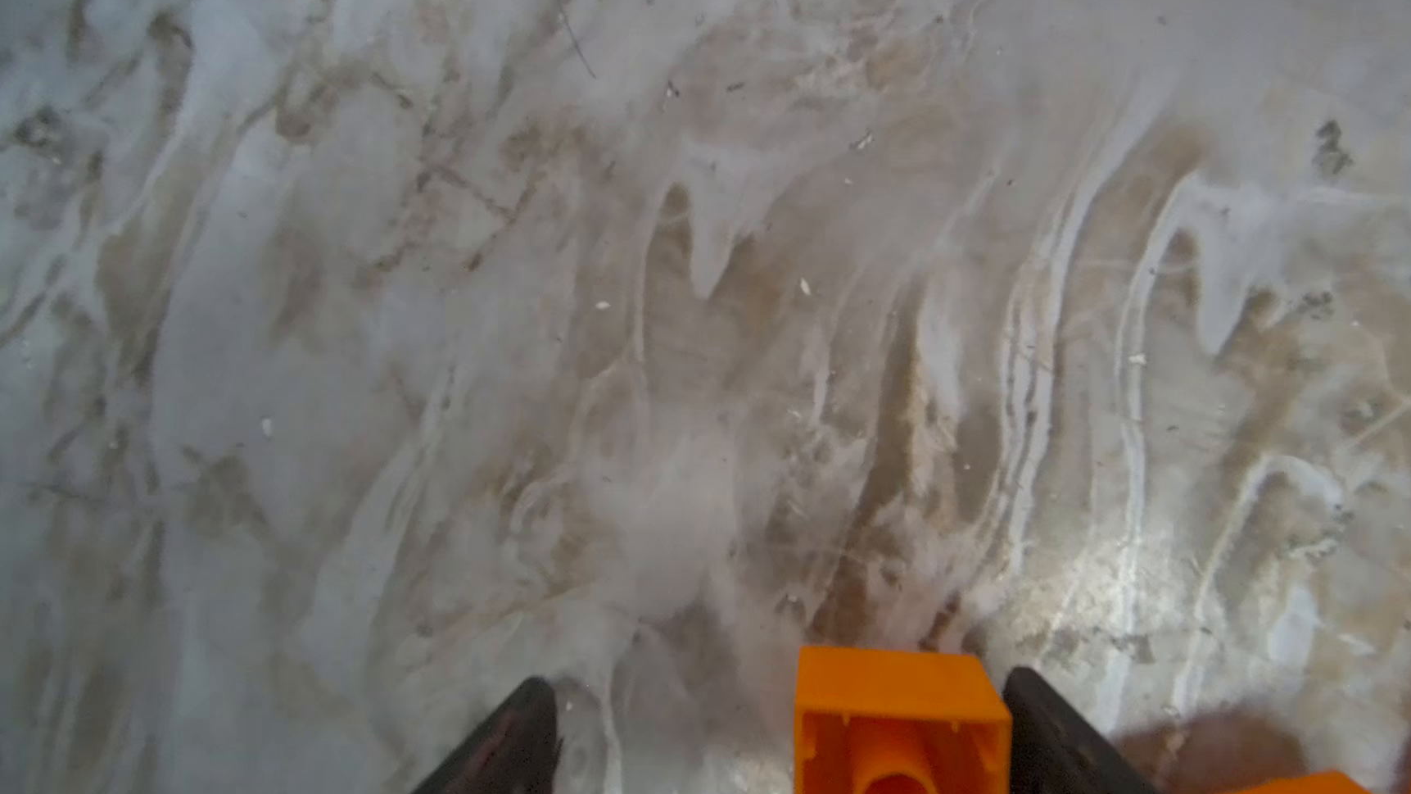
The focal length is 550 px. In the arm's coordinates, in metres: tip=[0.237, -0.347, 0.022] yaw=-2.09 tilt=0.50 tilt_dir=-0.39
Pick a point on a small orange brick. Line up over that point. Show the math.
Small orange brick: pixel (902, 748)
Going straight down, the gripper lands at: (775, 680)
Offset right in the picture ≈ 0.021 m
Offset up in the picture ≈ 0.000 m
Picture right, in the arm's axes = (cos(yaw), sin(yaw)) = (cos(-2.09), sin(-2.09)) = (-0.496, -0.868)
Picture up, in the arm's axes = (-sin(yaw), cos(yaw)) = (0.868, -0.496)
Move = offset right × picture right + offset up × picture up = 0.021 × (-0.496, -0.868) + 0.000 × (0.868, -0.496) = (-0.010, -0.018) m
Goal = tip + move = (0.237, -0.347) + (-0.010, -0.018) = (0.227, -0.365) m
Length of the move = √((-0.010)² + (-0.018)²) = 0.021 m
Lined up before the move (within 0.02 m)? 0.021 ≥ 0.02, so no
